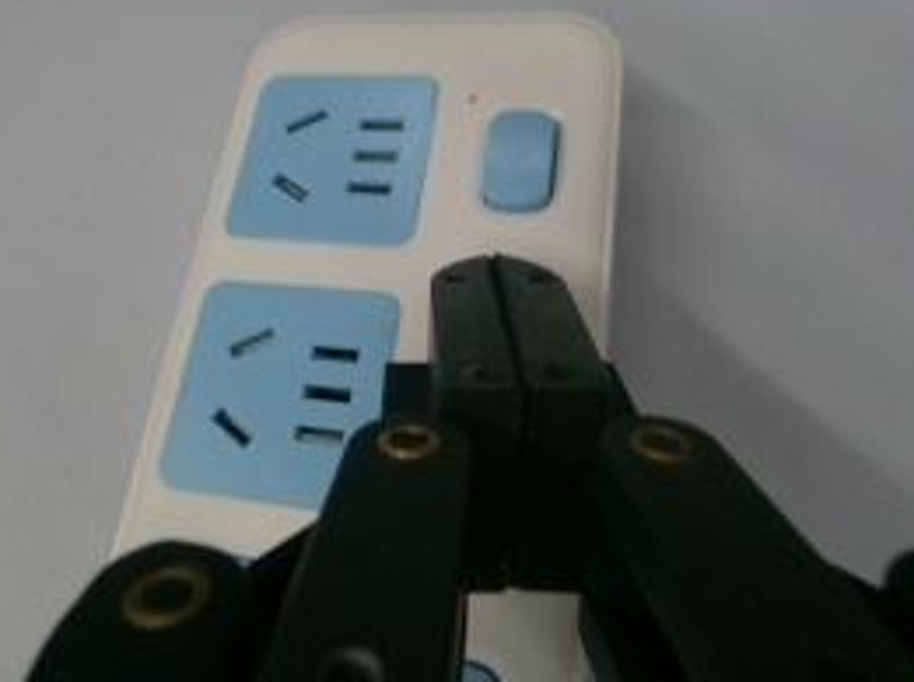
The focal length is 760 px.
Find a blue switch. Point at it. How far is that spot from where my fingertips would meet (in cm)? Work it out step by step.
Where the fingertips would meet: at (472, 306), depth: about 11.2 cm
Blue switch: at (523, 159), depth: about 12.5 cm
Ahead = object depth - fingertip depth = 12.5 - 11.2 = 1.3 cm
Right of the fingertips: about 0.9 cm
Down from the fingertips: about -2.3 cm
Distance = sqrt(ahead^2 + right^2 + down^2) = sqrt(1.3^2 + 0.9^2 + (-2.3)^2) = 2.8 cm
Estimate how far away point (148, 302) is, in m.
0.165
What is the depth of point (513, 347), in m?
0.072
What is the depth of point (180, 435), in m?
0.119
